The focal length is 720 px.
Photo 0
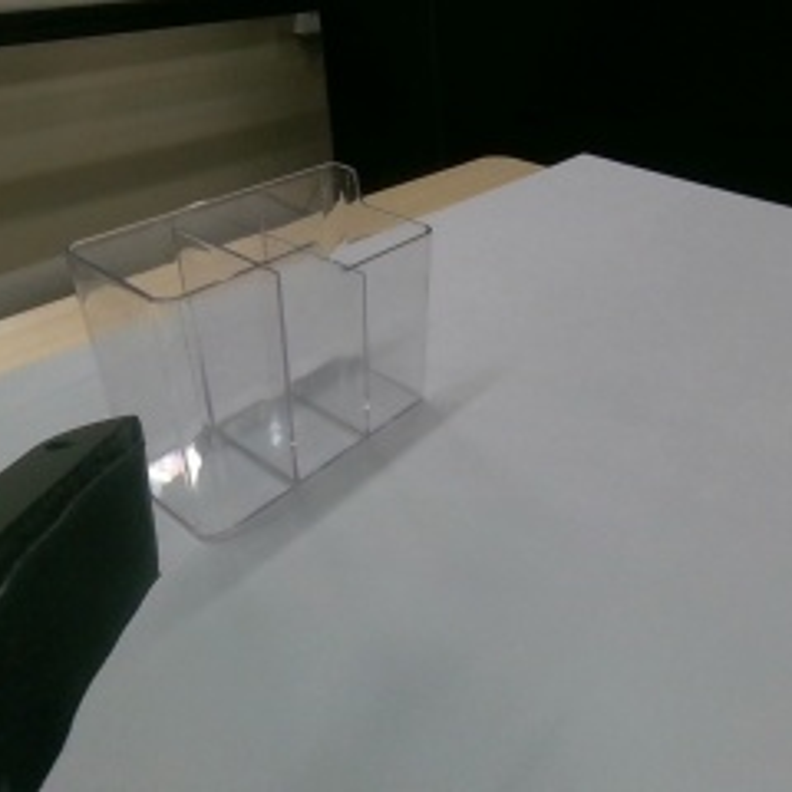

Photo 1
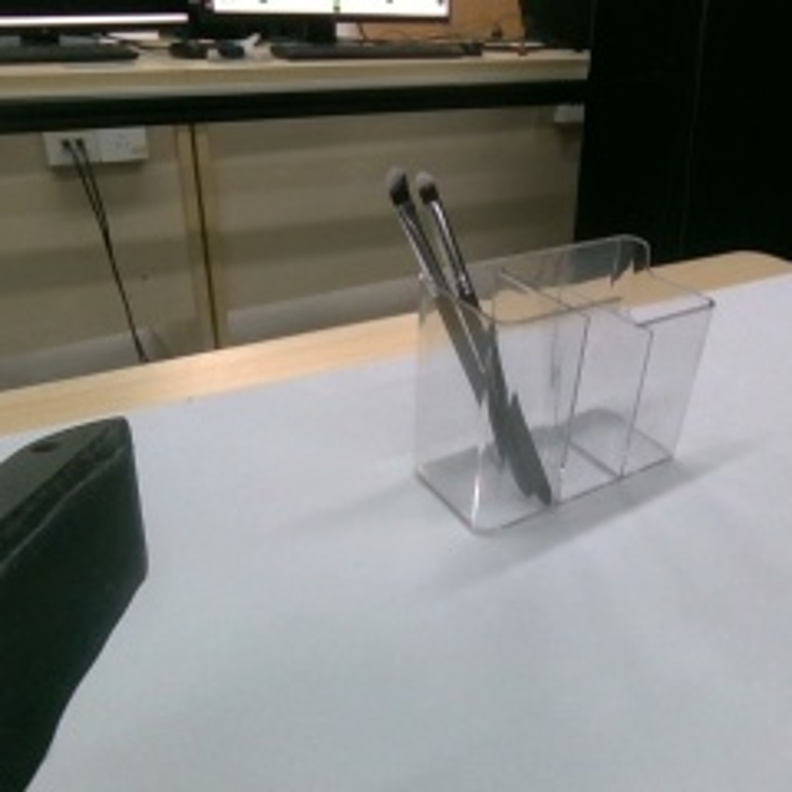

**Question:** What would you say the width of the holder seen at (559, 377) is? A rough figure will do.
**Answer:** 13 cm.

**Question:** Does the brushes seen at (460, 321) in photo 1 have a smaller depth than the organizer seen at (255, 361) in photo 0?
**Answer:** Nope.

